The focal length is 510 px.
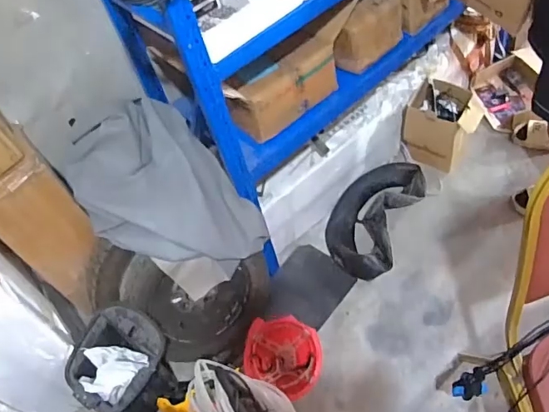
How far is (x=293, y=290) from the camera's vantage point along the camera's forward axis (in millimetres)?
1692

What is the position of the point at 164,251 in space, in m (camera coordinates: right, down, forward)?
(-0.291, 0.124, 1.340)

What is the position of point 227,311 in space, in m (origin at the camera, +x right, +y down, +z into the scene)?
(-0.139, 0.326, 1.547)

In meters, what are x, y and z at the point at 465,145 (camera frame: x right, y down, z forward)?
(0.739, -0.216, 1.856)

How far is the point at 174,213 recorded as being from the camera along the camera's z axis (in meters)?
1.303

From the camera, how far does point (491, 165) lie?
1801 millimetres

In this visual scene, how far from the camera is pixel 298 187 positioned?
5.316 ft

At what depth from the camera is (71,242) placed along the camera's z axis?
4.291 ft

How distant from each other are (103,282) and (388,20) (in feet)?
3.585

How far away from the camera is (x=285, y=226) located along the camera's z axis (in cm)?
169.2

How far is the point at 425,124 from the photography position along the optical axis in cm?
164.9

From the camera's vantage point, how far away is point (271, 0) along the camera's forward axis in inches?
41.74

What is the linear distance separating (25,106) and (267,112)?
2.096 feet

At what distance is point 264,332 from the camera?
1484mm
